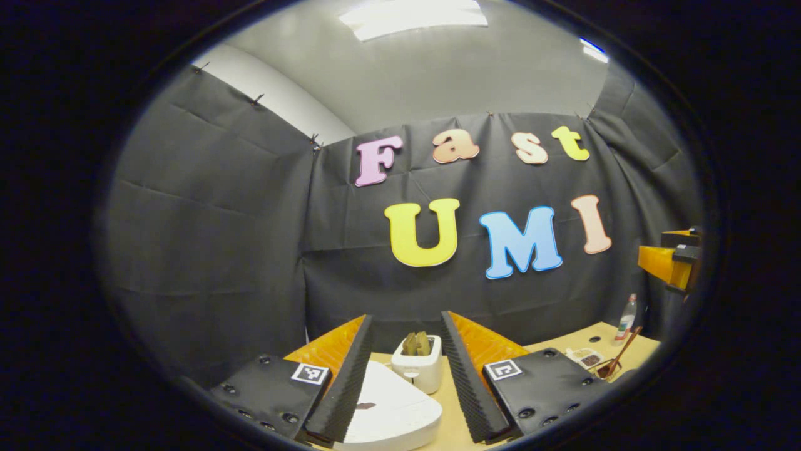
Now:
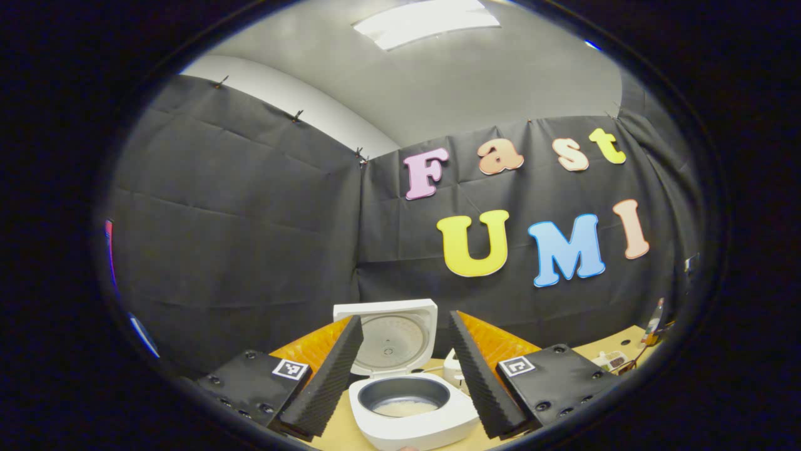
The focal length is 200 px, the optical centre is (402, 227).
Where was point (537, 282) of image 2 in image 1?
[489, 273]
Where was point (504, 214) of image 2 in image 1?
[455, 203]
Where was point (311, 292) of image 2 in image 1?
[256, 281]
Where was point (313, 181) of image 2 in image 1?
[263, 165]
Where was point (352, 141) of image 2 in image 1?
[307, 127]
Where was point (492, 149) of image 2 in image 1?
[447, 139]
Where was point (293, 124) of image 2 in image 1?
[251, 107]
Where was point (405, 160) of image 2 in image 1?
[358, 147]
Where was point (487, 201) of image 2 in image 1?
[438, 189]
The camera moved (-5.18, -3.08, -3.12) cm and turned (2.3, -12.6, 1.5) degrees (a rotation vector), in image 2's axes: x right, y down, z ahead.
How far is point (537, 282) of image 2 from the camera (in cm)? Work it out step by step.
Match in image 1: (489, 273)
Lens distortion: too large to triangulate
Depth by eye ≈ 67.0 cm
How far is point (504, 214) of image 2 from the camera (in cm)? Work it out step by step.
Match in image 1: (455, 203)
Lens distortion: too large to triangulate
Depth by eye ≈ 84.6 cm
